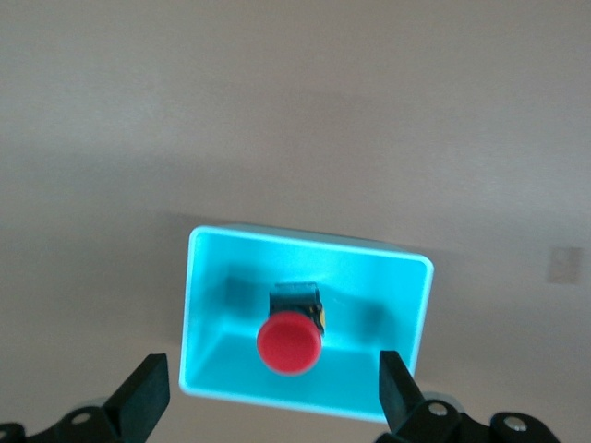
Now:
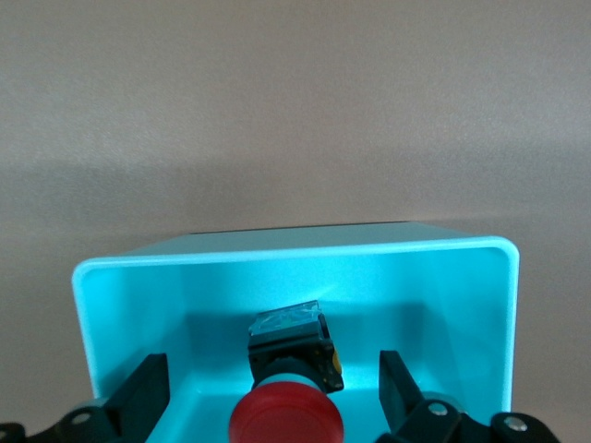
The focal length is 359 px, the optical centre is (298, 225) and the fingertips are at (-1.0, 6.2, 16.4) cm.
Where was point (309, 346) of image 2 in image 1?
[308, 305]
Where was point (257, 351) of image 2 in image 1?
[275, 302]
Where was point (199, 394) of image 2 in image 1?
[224, 332]
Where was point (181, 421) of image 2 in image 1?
[213, 344]
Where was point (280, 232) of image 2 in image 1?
[301, 232]
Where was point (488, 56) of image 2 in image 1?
[451, 148]
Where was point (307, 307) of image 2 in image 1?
[308, 285]
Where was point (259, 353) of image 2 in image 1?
[276, 304]
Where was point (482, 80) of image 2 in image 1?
[445, 162]
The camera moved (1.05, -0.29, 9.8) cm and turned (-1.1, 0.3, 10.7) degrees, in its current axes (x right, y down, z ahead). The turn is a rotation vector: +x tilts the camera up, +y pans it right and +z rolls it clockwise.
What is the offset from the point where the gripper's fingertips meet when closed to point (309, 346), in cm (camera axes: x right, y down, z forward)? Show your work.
Match in image 1: (308, 305)
Lens distortion: small
Without the rotation = (308, 305) rotated by (1.1, -0.3, -10.7) degrees = (320, 295)
Shift in y = 295 - 346 = -51 px
Pixels from centre = 295 - 225 = 70 px
Depth = (focal length * move down - pixels from centre * move ahead) / shift = (359 * (-0.29) - 70 * 9.8) / (-51) = (-104.11 - 686) / (-51) = -790.11 / (-51) = 15.5 cm
Right of the camera = (x - centre x) * depth / focal length = (309 - 298) * 15.5 / 359 = 0.5 cm
Down from the camera = (y - centre y) * depth / focal length = (346 - 225) * 15.5 / 359 = 5.2 cm
Offset = (right, down, depth) - fingertips = (0.5, 5.2, 15.5) - (-1.0, 6.2, 16.4) = (1.5, -1.0, -0.9) cm
If I closed now, would that point be between the fingertips? maybe
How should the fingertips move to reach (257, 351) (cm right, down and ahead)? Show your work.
Match in image 1: (275, 302)
Lens distortion: small
Without the rotation = (275, 302) rotated by (1.1, -0.3, -10.7) degrees = (287, 298)
Shift in y = 298 - 351 = -53 px
Pixels from centre = 298 - 225 = 73 px
Depth = (focal length * move down - pixels from centre * move ahead) / shift = (359 * (-0.29) - 73 * 9.8) / (-53) = (-104.11 - 715.4) / (-53) = -819.51 / (-53) = 15.5 cm
Right of the camera = (x - centre x) * depth / focal length = (257 - 298) * 15.5 / 359 = -1.8 cm
Down from the camera = (y - centre y) * depth / focal length = (351 - 225) * 15.5 / 359 = 5.4 cm
Offset = (right, down, depth) - fingertips = (-1.8, 5.4, 15.5) - (-1.0, 6.2, 16.4) = (-0.8, -0.8, -0.9) cm
If I closed now, would that point be between the fingertips? yes
